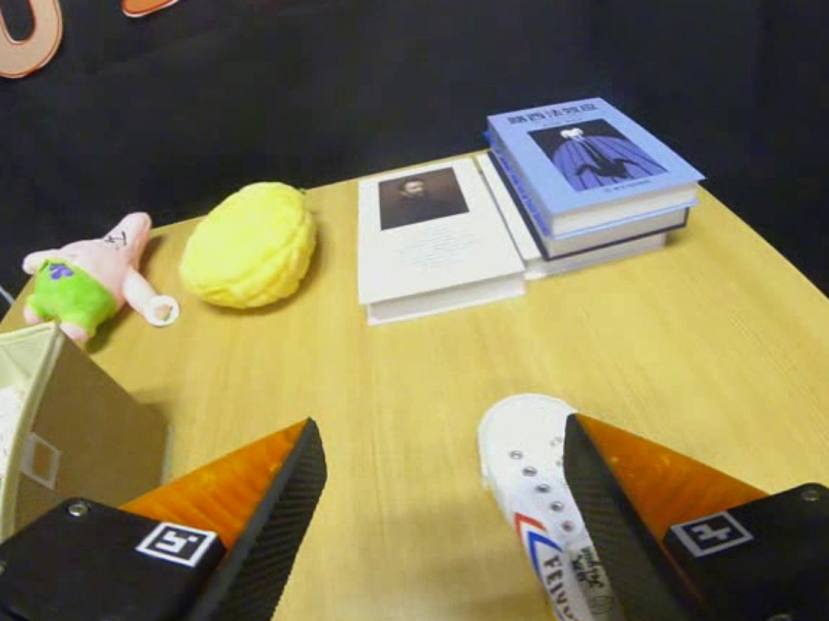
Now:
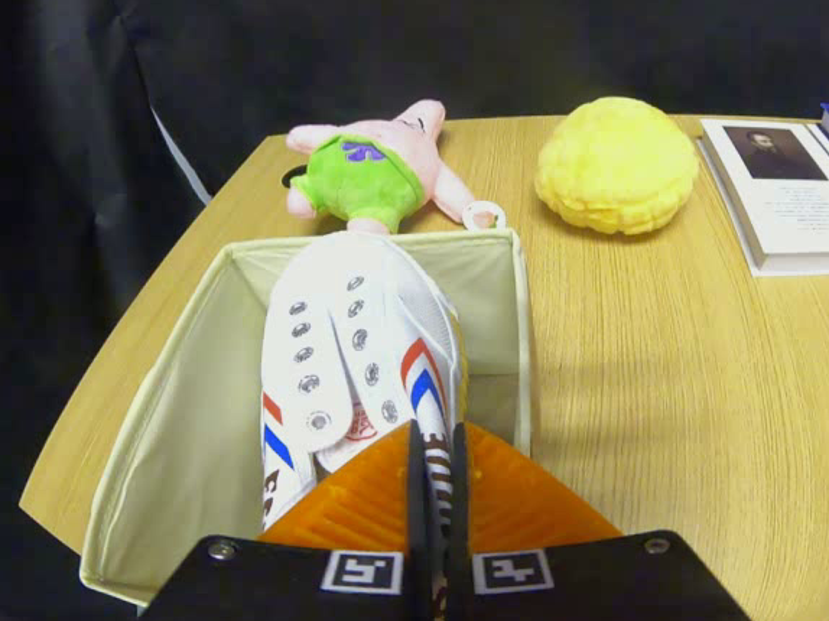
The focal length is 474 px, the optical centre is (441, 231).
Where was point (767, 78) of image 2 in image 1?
[464, 115]
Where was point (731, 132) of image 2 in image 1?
[384, 186]
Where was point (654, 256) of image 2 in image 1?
[284, 321]
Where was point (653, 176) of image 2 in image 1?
[250, 254]
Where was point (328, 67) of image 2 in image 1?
[80, 186]
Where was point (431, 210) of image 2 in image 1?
[128, 308]
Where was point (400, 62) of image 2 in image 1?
[141, 173]
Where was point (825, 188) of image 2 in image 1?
[461, 221]
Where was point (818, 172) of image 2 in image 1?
[462, 206]
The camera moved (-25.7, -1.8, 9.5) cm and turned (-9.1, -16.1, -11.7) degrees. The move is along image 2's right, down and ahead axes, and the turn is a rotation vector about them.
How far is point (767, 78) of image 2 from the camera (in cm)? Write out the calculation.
Match in image 1: (464, 115)
Lens distortion: too large to triangulate
Estimated depth ≈ 62.6 cm
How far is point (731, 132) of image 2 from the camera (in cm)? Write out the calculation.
Match in image 1: (384, 186)
Lens distortion: too large to triangulate
Estimated depth ≈ 54.7 cm
